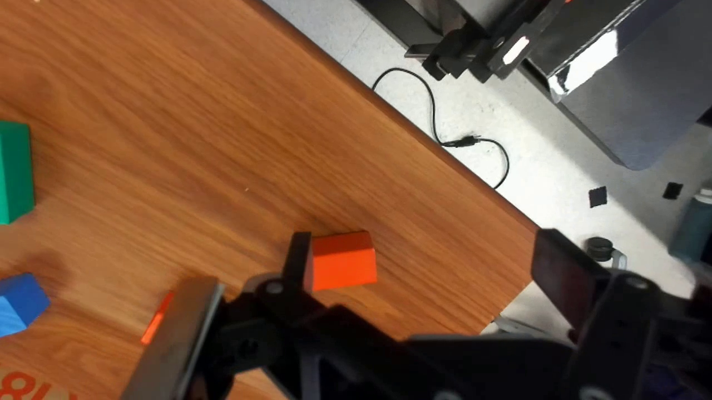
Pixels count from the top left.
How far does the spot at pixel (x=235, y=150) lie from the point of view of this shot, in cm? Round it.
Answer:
28 cm
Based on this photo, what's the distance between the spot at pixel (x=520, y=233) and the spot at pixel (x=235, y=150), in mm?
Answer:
231 mm
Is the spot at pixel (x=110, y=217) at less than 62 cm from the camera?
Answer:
yes
